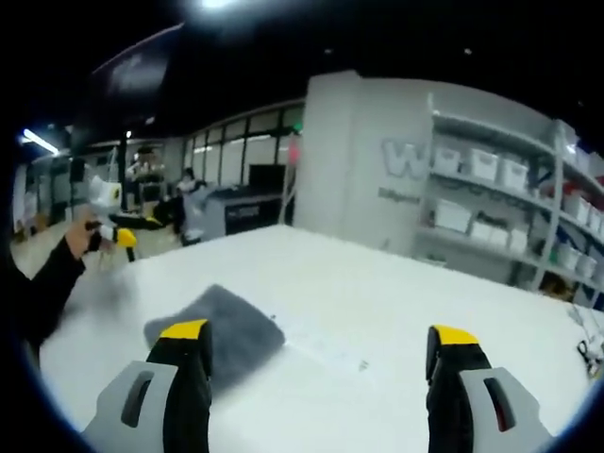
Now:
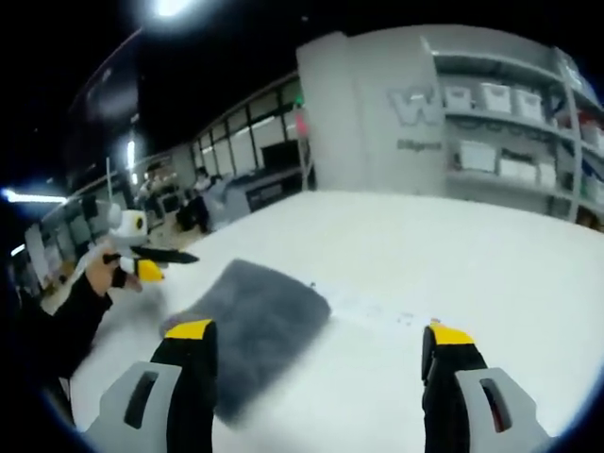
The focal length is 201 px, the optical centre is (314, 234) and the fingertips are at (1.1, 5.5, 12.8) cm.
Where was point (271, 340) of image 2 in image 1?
[238, 355]
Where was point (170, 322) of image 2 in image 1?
[152, 324]
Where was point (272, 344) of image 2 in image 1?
[238, 358]
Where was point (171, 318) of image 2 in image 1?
[153, 321]
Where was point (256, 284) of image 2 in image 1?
[230, 310]
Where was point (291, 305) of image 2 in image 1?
[254, 330]
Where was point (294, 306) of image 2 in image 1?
[257, 331]
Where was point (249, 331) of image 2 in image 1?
[224, 347]
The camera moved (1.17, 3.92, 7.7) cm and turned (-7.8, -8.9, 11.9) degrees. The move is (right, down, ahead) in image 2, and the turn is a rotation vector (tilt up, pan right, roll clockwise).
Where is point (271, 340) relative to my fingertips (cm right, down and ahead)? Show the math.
Same point in image 1: (238, 355)
Lens distortion: too large to triangulate
Estimated depth ≈ 20.2 cm
Right of the camera ≈ -4.8 cm
Down from the camera ≈ 12.1 cm
Offset = (right, down, depth) − fingertips = (-4.8, 12.1, 20.2) − (1.1, 5.5, 12.8) = (-5.9, 6.6, 7.4) cm
Is that point where the fingertips would close? no
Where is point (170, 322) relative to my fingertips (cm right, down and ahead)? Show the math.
Same point in image 1: (152, 324)
Lens distortion: too large to triangulate
Estimated depth ≈ 21.5 cm
Right of the camera ≈ -21.0 cm
Down from the camera ≈ 12.7 cm
Offset = (right, down, depth) − fingertips = (-21.0, 12.7, 21.5) − (1.1, 5.5, 12.8) = (-22.1, 7.2, 8.7) cm
Is that point where the fingertips would close? no
